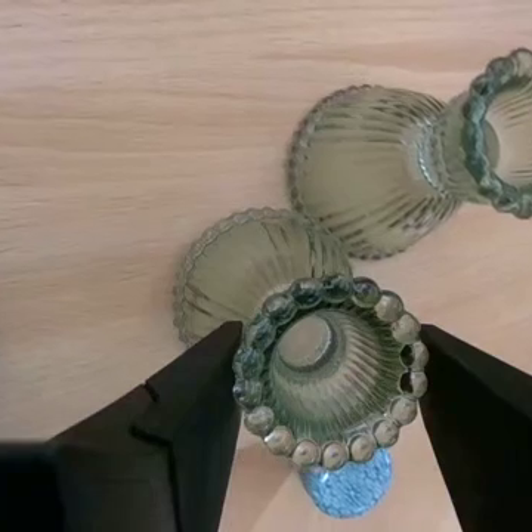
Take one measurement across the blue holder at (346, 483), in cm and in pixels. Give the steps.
Physical span ≈ 5.7 cm
Edges: (312, 499), (391, 476)
Span in pixels = √((391 − 312)² + (499 − 476)²) = 82 px
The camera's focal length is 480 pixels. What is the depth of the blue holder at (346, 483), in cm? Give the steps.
Distance from the camera = focal length × physical span ÷ span in pixels = 480 × 5.7 ÷ 82 = 33.4 cm
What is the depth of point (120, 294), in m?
0.171
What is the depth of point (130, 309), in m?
0.173
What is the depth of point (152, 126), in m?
0.170
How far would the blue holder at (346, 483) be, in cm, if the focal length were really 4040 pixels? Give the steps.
Distance from the camera = focal length × physical span ÷ span in pixels = 4040 × 5.7 ÷ 82 = 280.8 cm
